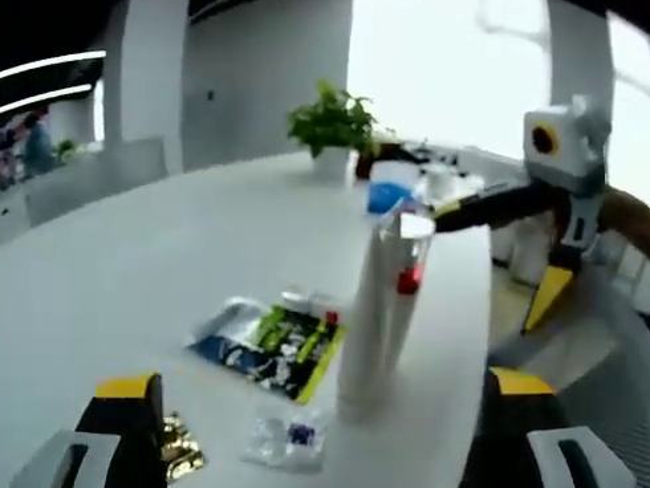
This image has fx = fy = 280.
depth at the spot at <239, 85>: 2.46m
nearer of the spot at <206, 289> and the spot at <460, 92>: the spot at <206, 289>
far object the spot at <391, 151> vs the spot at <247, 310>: the spot at <391, 151>
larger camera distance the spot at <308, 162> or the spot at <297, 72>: the spot at <297, 72>
